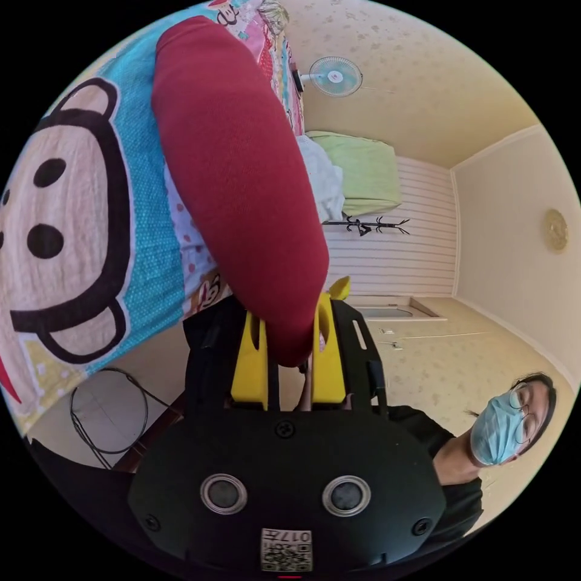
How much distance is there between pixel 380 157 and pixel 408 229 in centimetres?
113.3

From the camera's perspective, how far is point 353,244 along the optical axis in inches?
91.62

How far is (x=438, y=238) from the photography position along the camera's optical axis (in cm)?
201.8

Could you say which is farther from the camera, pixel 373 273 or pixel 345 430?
pixel 373 273

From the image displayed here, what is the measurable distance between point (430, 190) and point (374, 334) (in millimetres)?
2474

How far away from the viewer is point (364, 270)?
243.7 cm

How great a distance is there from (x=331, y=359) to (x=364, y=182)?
7.615 ft

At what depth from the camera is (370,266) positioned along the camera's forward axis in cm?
239.8

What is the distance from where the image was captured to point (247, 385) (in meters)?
0.07

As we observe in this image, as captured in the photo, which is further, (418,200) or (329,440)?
(418,200)

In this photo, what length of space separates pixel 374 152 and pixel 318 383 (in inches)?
102.53

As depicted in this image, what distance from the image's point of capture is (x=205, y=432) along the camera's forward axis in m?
0.04

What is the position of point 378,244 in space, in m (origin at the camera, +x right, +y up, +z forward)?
(1.274, 0.763, 2.261)

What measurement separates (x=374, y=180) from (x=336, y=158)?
0.54m

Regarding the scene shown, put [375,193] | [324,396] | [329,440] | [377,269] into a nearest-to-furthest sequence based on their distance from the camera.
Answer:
[329,440], [324,396], [375,193], [377,269]

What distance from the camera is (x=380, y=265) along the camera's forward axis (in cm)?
236.3

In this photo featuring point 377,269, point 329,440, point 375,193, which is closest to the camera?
point 329,440

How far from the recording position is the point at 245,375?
6.9 centimetres

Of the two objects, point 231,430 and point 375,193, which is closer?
point 231,430

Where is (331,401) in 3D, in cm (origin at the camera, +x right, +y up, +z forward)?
(1.6, -4.3, 6.1)

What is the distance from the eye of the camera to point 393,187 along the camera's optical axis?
1.67 m

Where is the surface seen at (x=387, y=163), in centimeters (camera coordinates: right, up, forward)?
(121.5, 170.0, 157.7)

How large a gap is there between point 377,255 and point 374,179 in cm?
109.3
